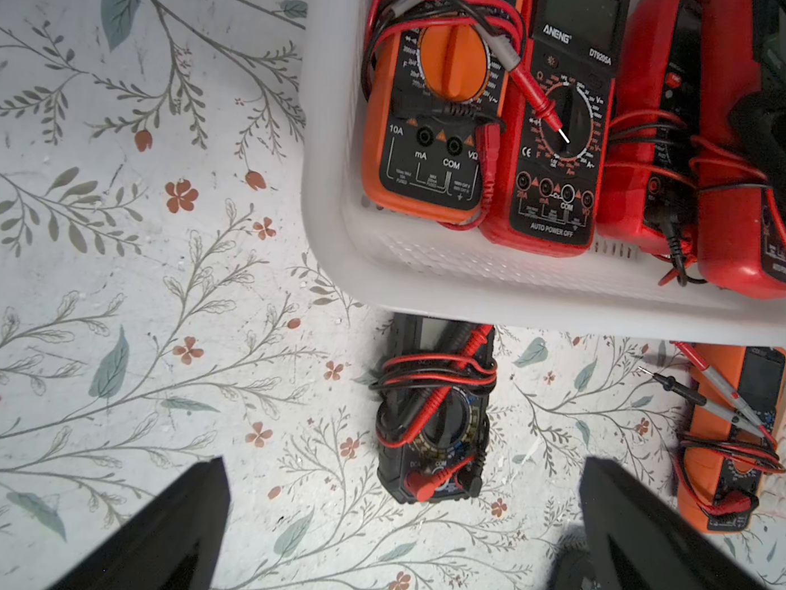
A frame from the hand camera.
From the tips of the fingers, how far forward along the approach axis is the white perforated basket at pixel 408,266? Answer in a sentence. The gripper's remaining advance to be level with the white perforated basket is 2.9 in.
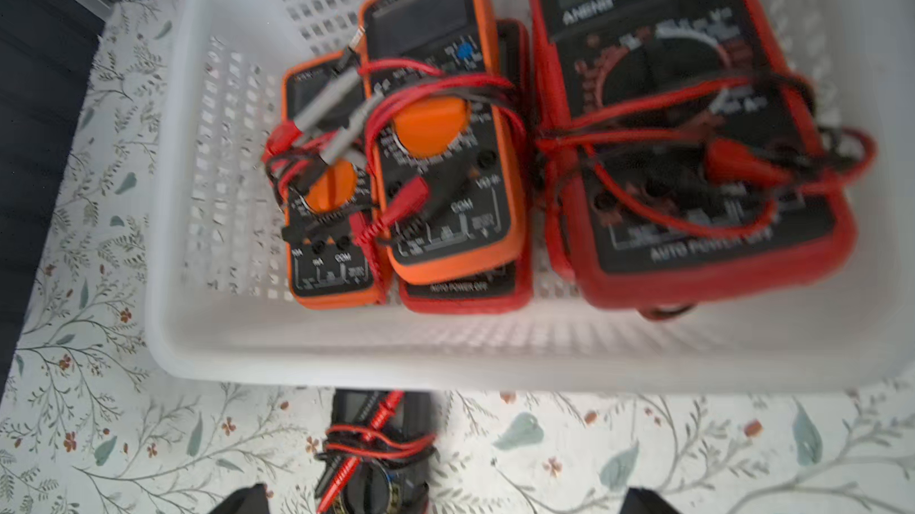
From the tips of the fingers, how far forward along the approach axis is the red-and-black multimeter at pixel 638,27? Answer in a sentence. The gripper's remaining advance to be level with the red-and-black multimeter at pixel 638,27 is 5.5 in.
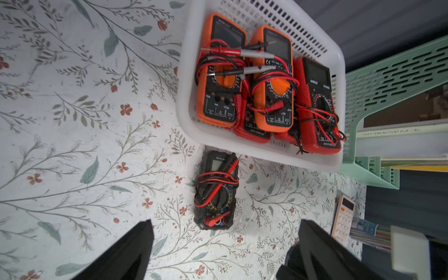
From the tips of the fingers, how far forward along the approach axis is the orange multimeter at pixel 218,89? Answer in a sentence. The gripper's remaining advance to be level with the orange multimeter at pixel 218,89 is 8.1 in.
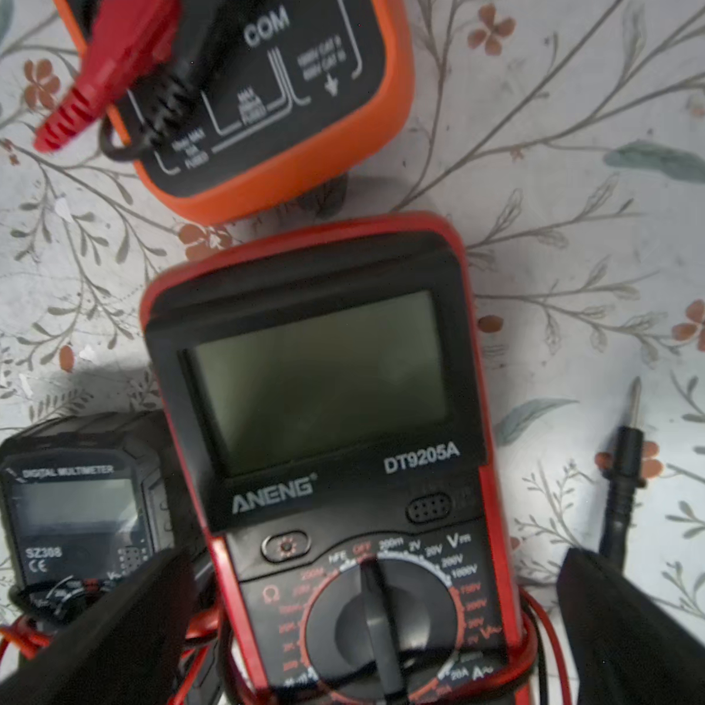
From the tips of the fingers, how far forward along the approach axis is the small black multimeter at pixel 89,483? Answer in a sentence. The gripper's remaining advance to be level with the small black multimeter at pixel 89,483 is 1.6 in.
